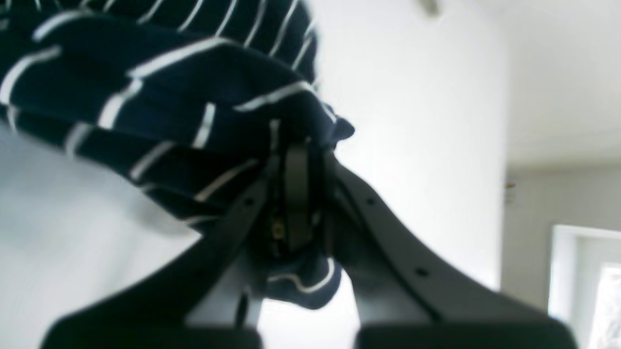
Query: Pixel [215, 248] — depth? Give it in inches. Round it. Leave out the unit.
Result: 3
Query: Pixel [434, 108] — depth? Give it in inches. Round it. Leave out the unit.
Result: 17
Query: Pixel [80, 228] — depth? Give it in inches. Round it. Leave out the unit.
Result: 8
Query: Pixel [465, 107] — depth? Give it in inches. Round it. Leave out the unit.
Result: 19
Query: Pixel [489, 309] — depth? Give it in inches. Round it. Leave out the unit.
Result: 2
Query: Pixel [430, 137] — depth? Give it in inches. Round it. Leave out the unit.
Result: 17
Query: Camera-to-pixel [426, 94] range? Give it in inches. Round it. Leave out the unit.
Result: 17
